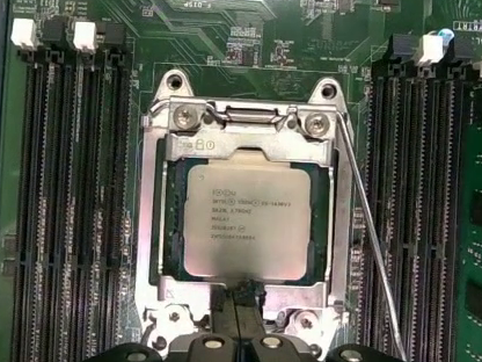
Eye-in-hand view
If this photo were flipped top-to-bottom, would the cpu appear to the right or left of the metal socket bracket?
Right.
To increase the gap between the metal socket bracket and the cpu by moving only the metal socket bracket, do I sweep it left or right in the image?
Left.
